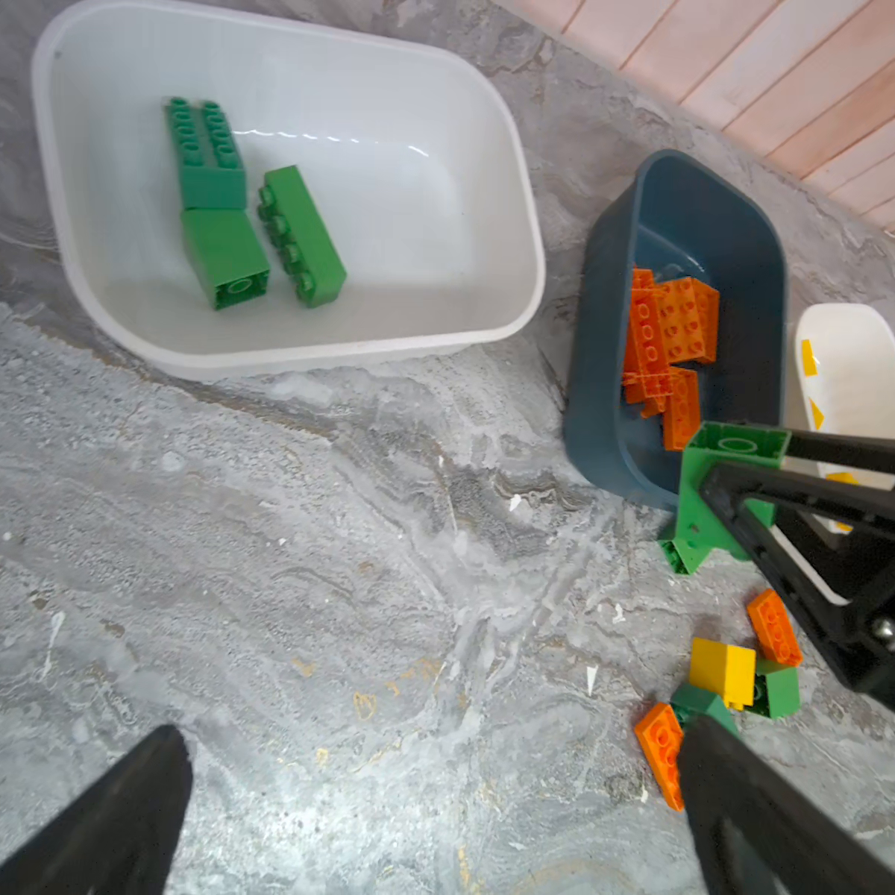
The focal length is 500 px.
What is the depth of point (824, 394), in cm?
51.2
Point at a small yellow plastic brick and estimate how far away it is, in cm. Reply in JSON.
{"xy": [723, 666], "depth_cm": 37.7}
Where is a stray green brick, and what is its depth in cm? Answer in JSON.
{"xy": [290, 215], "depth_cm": 27.5}
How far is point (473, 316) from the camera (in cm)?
34.4
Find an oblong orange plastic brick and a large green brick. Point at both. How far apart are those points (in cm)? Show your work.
Oblong orange plastic brick: pixel (658, 732), depth ≈ 36.5 cm
Large green brick: pixel (205, 147), depth ≈ 25.6 cm
Gap in the image plane ≈ 43.6 cm
Depth gap = 36.5 - 25.6 = 10.9 cm
Distance = √(gap in the image plane² + depth gap²) = √(43.6² + 10.9²) = 44.9 cm
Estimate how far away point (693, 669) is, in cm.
39.9
